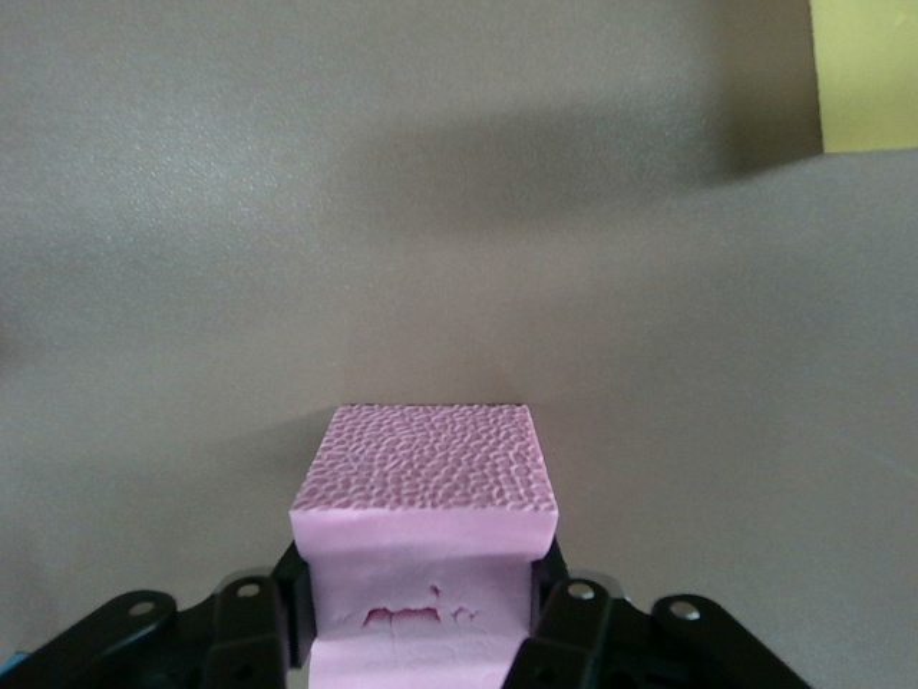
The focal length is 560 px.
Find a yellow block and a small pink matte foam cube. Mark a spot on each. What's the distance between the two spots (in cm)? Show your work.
Yellow block: pixel (865, 39), depth ~ 13.5 cm
Small pink matte foam cube: pixel (425, 510), depth ~ 13.0 cm
Difference across the image ~ 15.6 cm
Depth difference = 13.5 - 13.0 = 0.5 cm
Distance = sqrt(difference across the image**2 + depth difference**2) = sqrt(15.6**2 + 0.5**2) = 15.6 cm
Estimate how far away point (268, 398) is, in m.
0.178
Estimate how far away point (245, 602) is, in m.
0.111
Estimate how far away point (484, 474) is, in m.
0.144
